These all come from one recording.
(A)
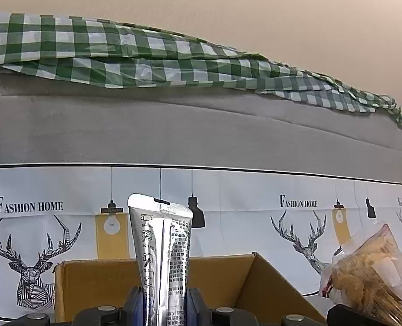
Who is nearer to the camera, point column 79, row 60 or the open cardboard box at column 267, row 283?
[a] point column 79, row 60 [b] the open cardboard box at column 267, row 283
b
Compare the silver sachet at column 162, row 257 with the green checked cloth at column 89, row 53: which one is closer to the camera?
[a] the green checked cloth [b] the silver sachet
b
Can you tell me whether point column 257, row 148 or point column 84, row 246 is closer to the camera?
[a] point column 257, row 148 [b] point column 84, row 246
b
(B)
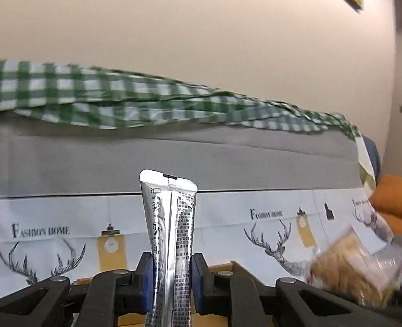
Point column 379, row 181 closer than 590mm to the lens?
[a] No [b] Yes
a
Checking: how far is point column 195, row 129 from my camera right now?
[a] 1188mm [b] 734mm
b
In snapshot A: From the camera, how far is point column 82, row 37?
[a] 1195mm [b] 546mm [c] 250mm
b
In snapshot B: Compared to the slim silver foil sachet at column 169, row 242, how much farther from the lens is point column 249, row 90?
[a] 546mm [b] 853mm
b
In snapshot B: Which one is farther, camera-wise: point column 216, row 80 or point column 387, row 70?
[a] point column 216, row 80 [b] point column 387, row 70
b
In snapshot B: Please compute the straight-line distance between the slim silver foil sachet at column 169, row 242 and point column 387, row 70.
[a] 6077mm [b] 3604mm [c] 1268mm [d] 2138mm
d
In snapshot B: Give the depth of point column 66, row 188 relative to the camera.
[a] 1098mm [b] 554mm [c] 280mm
b
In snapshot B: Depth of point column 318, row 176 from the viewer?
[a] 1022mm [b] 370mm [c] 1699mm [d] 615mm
a
